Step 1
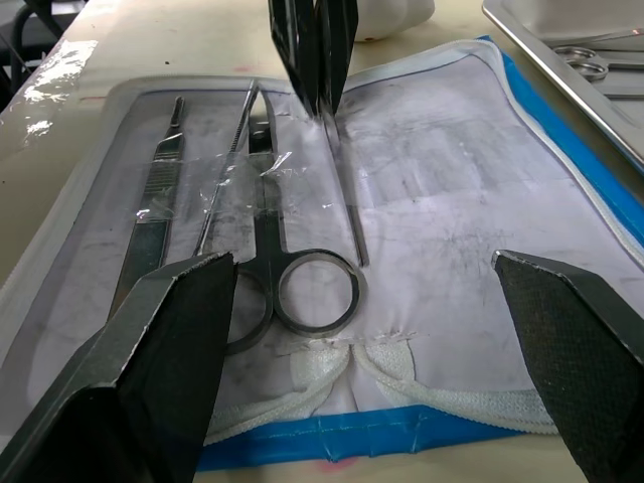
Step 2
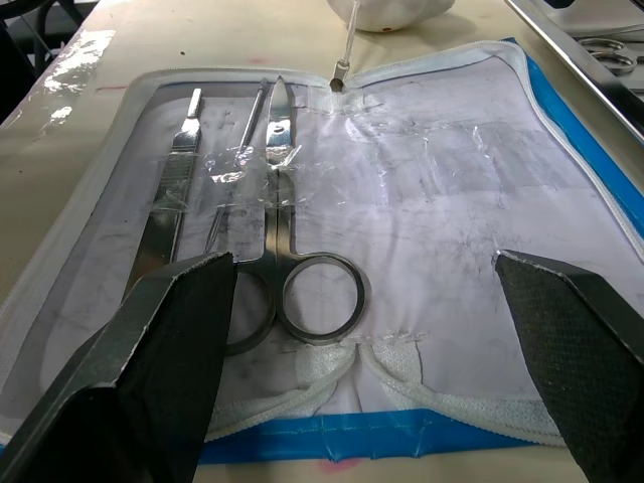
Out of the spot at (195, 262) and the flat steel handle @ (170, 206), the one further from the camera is the flat steel handle @ (170, 206).
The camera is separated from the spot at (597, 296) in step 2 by 6.7 cm.
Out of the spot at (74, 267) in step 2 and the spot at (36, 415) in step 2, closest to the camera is the spot at (36, 415) in step 2.
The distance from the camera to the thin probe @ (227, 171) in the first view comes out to 13.0 cm.
